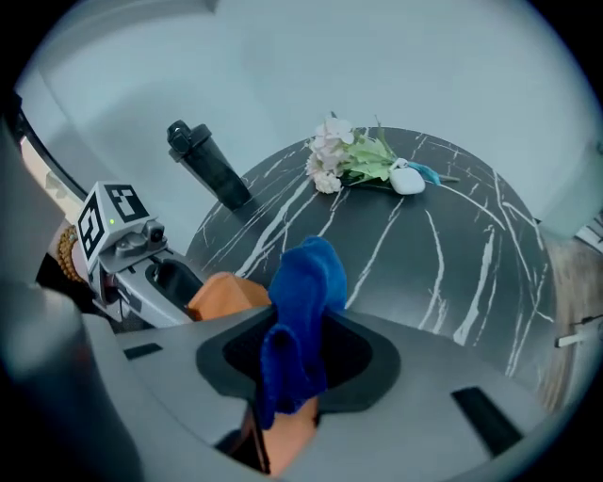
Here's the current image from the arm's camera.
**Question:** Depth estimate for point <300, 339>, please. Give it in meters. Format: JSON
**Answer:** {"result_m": 0.084}

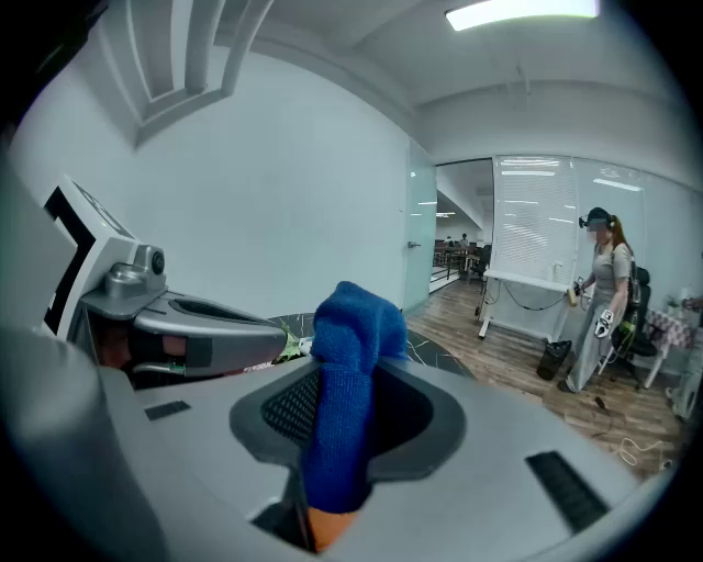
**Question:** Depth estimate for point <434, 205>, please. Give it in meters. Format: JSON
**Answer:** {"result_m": 2.290}

